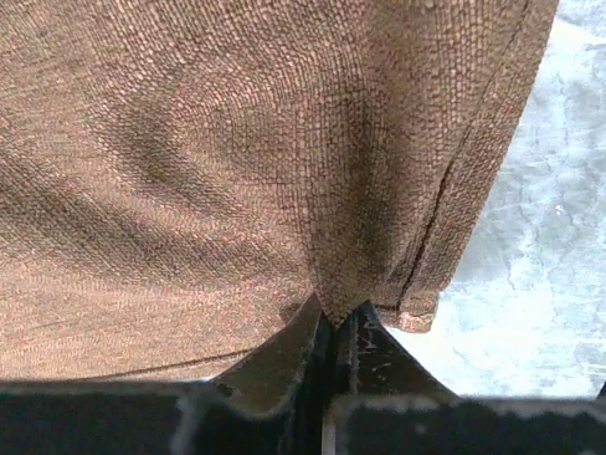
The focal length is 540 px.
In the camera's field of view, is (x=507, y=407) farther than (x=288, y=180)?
No

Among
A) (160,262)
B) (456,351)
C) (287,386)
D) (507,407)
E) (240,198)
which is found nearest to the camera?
(507,407)

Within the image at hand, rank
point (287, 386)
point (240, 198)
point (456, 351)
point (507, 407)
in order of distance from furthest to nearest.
point (456, 351) → point (240, 198) → point (287, 386) → point (507, 407)

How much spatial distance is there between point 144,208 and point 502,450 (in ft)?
0.382

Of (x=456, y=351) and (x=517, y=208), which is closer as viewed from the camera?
(x=517, y=208)

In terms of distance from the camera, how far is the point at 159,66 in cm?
10.4

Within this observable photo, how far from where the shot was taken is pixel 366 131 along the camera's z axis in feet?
0.359

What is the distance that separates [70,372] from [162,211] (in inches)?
4.27

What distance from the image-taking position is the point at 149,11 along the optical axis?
96 mm

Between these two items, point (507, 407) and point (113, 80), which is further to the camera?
point (113, 80)

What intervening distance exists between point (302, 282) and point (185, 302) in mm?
38

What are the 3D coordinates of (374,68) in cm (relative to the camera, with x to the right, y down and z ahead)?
(1.3, -2.9, 9.8)

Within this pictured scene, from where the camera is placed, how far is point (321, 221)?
4.98 inches

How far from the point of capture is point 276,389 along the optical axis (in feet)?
0.250

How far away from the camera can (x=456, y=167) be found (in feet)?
0.353

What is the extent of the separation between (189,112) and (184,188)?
0.89 inches

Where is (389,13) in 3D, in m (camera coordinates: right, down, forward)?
(0.014, -0.035, 0.087)

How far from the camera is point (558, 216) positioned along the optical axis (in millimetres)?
119

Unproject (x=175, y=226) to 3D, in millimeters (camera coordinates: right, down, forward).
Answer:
(-31, 0, 139)

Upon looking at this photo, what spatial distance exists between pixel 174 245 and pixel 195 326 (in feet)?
0.132

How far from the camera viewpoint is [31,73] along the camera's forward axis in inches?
4.31

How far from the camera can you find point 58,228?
14.2 centimetres

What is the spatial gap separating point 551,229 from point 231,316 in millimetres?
96
